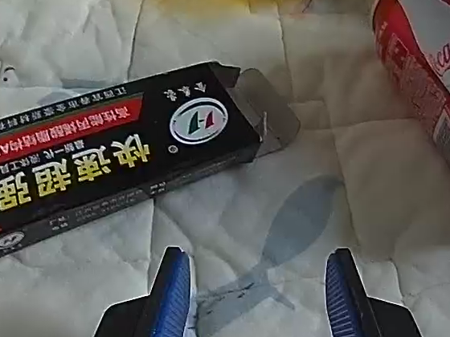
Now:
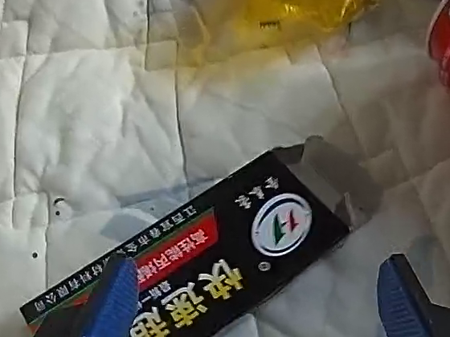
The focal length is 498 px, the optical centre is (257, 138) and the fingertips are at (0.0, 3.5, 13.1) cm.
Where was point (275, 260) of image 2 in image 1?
[184, 147]
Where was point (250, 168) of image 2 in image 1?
[185, 71]
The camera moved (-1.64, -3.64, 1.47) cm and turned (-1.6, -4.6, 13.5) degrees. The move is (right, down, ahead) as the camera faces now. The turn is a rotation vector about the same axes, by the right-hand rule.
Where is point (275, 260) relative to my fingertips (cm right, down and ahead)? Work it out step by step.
In image 1: (184, 147)
Lens distortion: small
With the camera's turn undone = (184, 147) rotated by (1.6, 4.6, -13.5) degrees = (227, 145)
Shift in y = 145 − 260 = -115 px
Pixels from centre = 145 − 138 = 7 px
Depth = (focal length × move down − pixels from centre × move ahead) / shift = (498 × (-3.64) − 7 × 1.47) / (-115) = (-1812.72 − 10.29) / (-115) = -1823.01 / (-115) = 15.9 cm
Right of the camera = (x − centre x) × depth / focal length = (275 − 257) × 15.9 / 498 = 0.6 cm
Down from the camera = (y − centre y) × depth / focal length = (260 − 138) × 15.9 / 498 = 3.9 cm
Offset = (right, down, depth) − fingertips = (0.6, 3.9, 15.9) − (0.0, 3.5, 13.1) = (0.6, 0.4, 2.8) cm
Would the fingertips close on that exact spot? no
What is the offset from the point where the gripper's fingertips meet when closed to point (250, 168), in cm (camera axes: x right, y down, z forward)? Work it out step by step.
In image 1: (185, 71)
Lens distortion: small
With the camera's turn undone = (185, 71) rotated by (1.6, 4.6, -13.5) degrees = (210, 72)
Shift in y = 72 − 168 = -96 px
Pixels from centre = 72 − 138 = -66 px
Depth = (focal length × move down − pixels from centre × move ahead) / shift = (498 × (-3.64) − (-66) × 1.47) / (-96) = (-1812.72 − (-97.02)) / (-96) = -1715.7 / (-96) = 17.9 cm
Right of the camera = (x − centre x) × depth / focal length = (250 − 257) × 17.9 / 498 = -0.3 cm
Down from the camera = (y − centre y) × depth / focal length = (168 − 138) × 17.9 / 498 = 1.1 cm
Offset = (right, down, depth) − fingertips = (-0.3, 1.1, 17.9) − (0.0, 3.5, 13.1) = (-0.3, -2.4, 4.8) cm
Would the fingertips close on that exact spot? no
